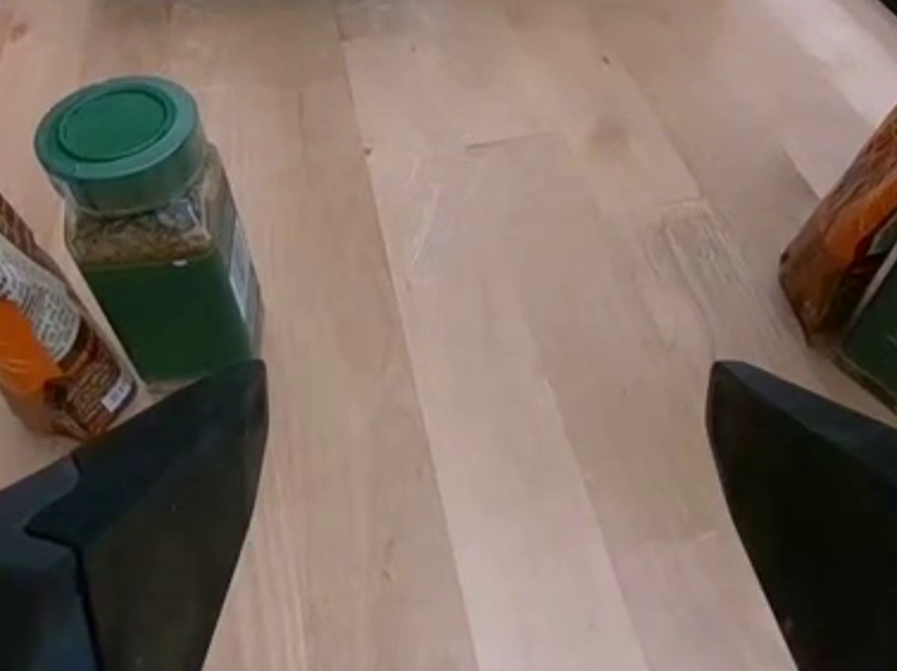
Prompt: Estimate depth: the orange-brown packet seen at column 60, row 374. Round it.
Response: 9 inches.

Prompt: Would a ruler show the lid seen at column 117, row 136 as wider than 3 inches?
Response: No.

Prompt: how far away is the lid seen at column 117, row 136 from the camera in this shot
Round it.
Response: 8 inches.

